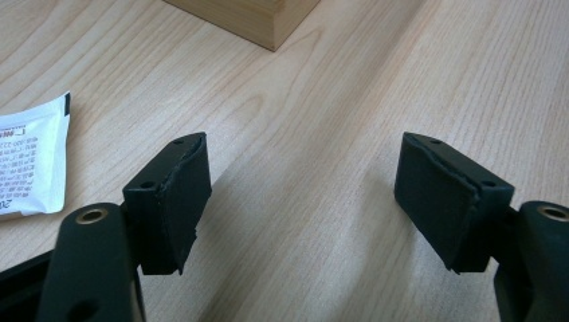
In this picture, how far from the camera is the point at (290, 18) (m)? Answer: around 0.128 m
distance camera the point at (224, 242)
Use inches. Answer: around 3.8 in
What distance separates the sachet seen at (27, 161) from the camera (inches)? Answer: around 4.0 in
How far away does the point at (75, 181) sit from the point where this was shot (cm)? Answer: around 10.5 cm
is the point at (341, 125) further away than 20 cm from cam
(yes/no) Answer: no
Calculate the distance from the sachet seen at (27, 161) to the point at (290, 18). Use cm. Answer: around 11.6 cm
